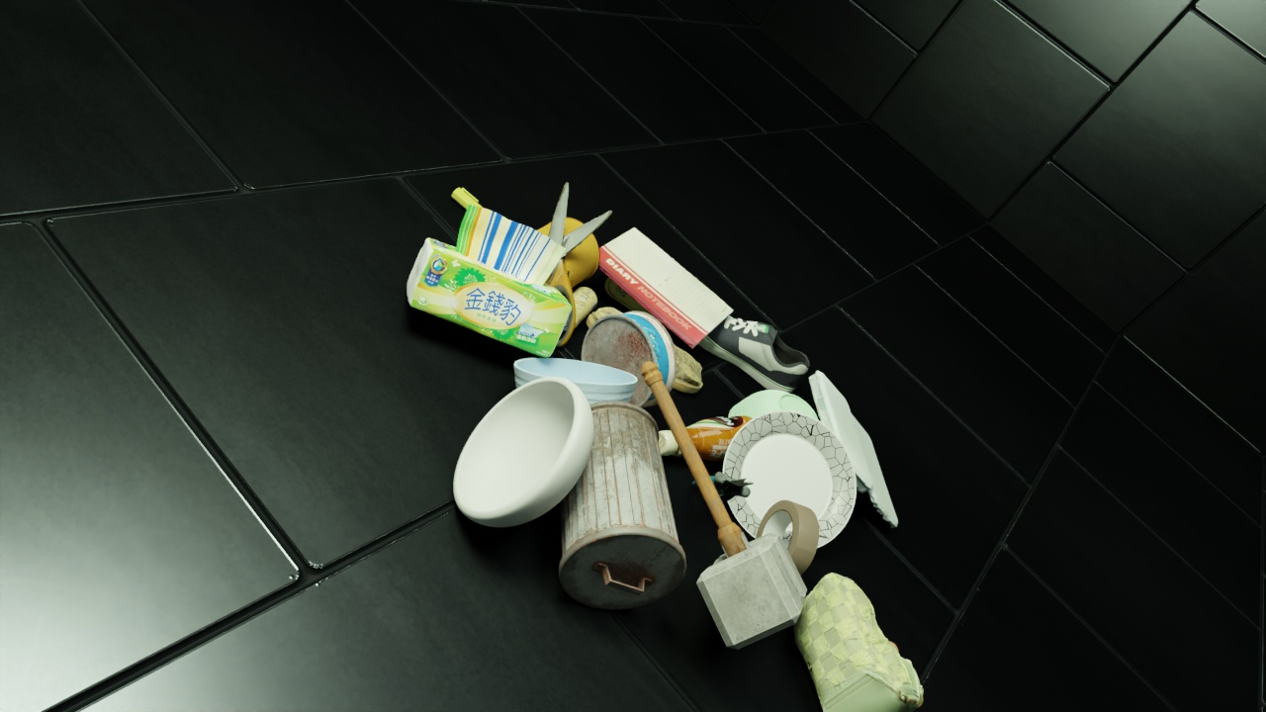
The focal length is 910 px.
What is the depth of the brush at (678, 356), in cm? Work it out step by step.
Edges: (597, 308), (702, 386)
Real size across the line of sight ~ 18.9 cm
Apparent size = sqrt((702 - 597)**2 + (386 - 308)**2) = 131 px
Depth = focal length * real size / apparent size = 910 * 18.9 / 131 = 131.3 cm
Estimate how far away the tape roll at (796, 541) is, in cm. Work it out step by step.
Edges: (765, 513), (815, 554)
Real size across the line of sight ~ 8.0 cm
Apparent size = sqrt((815 - 765)**2 + (554 - 513)**2) = 65 px
Depth = focal length * real size / apparent size = 910 * 8.0 / 65 = 112.0 cm
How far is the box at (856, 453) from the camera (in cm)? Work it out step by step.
Edges: (814, 372), (897, 524)
Real size across the line of sight ~ 26.1 cm
Apparent size = sqrt((897 - 814)**2 + (524 - 372)**2) = 173 px
Depth = focal length * real size / apparent size = 910 * 26.1 / 173 = 137.3 cm
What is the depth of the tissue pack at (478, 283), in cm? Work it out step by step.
Edges: (417, 254), (572, 314)
Real size across the line of sight ~ 21.0 cm
Apparent size = sqrt((572 - 417)**2 + (314 - 254)**2) = 166 px
Depth = focal length * real size / apparent size = 910 * 21.0 / 166 = 115.1 cm
